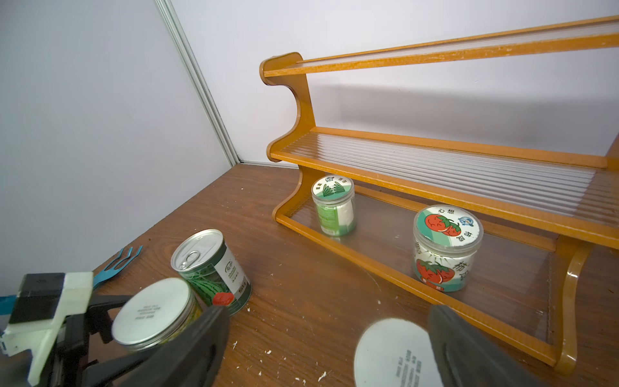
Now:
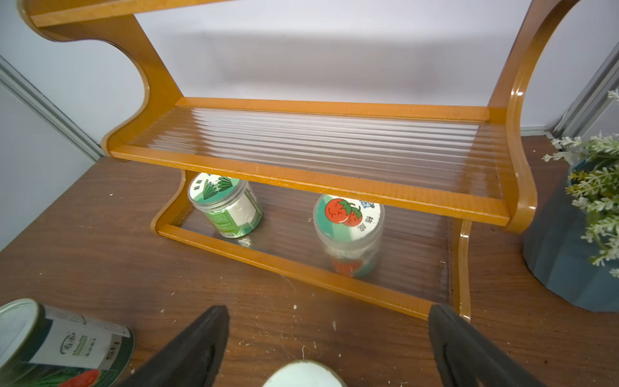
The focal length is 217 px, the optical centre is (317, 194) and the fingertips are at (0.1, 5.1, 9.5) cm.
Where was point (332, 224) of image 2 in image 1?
[431, 231]
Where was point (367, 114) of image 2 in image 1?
[472, 151]
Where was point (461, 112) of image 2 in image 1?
[574, 158]
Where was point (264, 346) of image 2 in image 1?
[350, 324]
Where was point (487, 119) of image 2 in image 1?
[604, 166]
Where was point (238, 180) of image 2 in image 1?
[350, 188]
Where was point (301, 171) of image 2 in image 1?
[414, 182]
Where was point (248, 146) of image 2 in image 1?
[368, 162]
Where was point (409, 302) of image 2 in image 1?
[500, 327]
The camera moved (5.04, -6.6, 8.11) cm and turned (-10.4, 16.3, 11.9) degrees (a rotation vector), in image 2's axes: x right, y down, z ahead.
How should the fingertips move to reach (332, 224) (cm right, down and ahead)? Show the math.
Same point in image 1: (431, 231)
Lens distortion: small
Without the rotation = (431, 231) rotated by (10.4, -16.3, -11.9) degrees = (361, 174)
Shift in y = 174 - 224 = -50 px
Pixels from centre = 174 - 194 = -20 px
Depth = (focal length · move down - pixels from centre · move ahead) / shift = (217 · (-6.6) - (-20) · 8.11) / (-50) = (-1432.2 - (-162.2)) / (-50) = -1270 / (-50) = 25.4 cm
Right of the camera ≈ 1.7 cm
Down from the camera ≈ 3.2 cm
From the fingertips = (right, down, depth) - fingertips = (1.7, 3.2, 25.4) - (0.1, 5.1, 9.5) = (1.6, -1.9, 15.9) cm
If I closed now, would that point be between the fingertips? no
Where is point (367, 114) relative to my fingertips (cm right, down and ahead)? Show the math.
Same point in image 1: (472, 151)
Lens distortion: small, but non-square pixels can throw off triangulation
Depth by eye ≈ 27.9 cm
Right of the camera ≈ 6.3 cm
Down from the camera ≈ -9.7 cm
From the fingertips = (right, down, depth) - fingertips = (6.3, -9.7, 27.9) - (0.1, 5.1, 9.5) = (6.2, -14.8, 18.4) cm
If I closed now, would that point be between the fingertips? no
